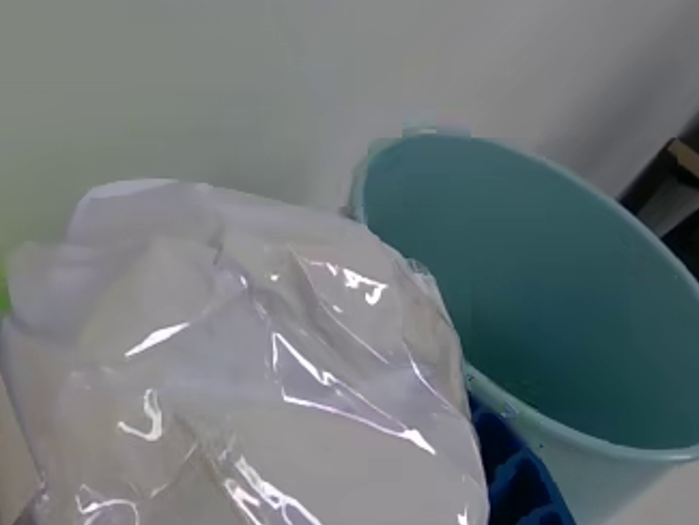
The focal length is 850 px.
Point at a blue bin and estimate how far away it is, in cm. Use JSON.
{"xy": [553, 306], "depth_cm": 41.0}
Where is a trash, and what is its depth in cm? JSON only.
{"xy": [209, 498], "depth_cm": 8.7}
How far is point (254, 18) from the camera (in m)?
0.378
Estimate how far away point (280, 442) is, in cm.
9.3
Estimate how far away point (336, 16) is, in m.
0.420
